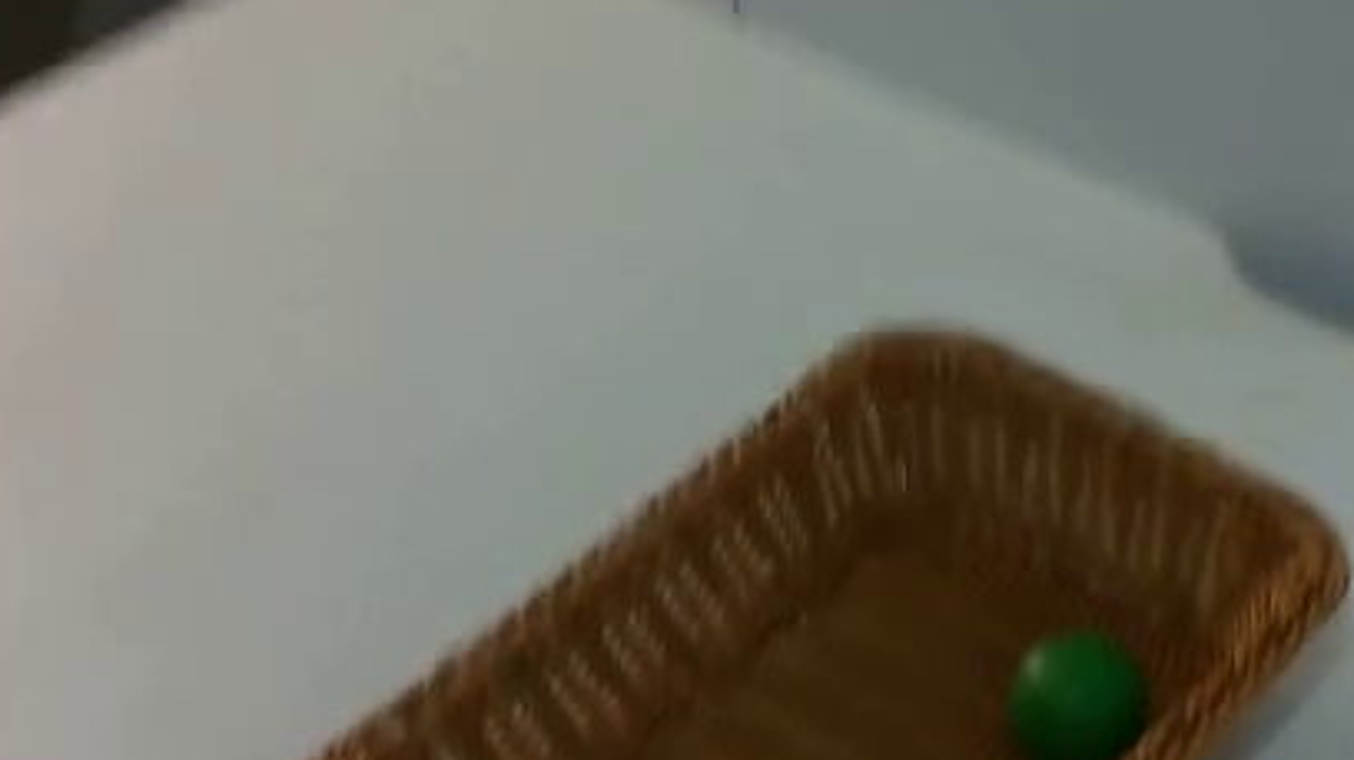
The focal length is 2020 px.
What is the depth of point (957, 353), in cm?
68.5
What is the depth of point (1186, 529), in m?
0.659
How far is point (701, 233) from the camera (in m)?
0.860
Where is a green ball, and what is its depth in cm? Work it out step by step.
Location: (1080, 698)
Opposite edges: (1025, 755), (1126, 654)
Size in the image = sqrt((1126 - 1025)**2 + (755 - 654)**2) = 143 px
True size ~ 4.3 cm
Depth = focal length * true size / size in the image = 2020 * 4.3 / 143 = 60.7 cm
